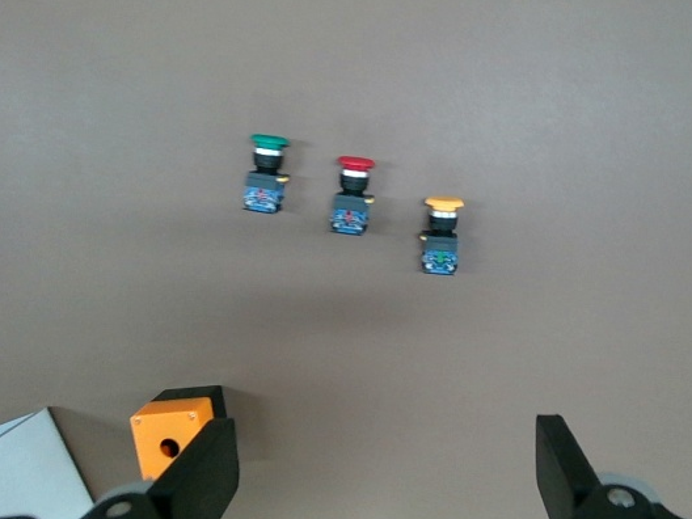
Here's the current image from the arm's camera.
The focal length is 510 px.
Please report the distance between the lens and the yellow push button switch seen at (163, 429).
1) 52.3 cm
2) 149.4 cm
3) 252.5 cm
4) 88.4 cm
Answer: 1
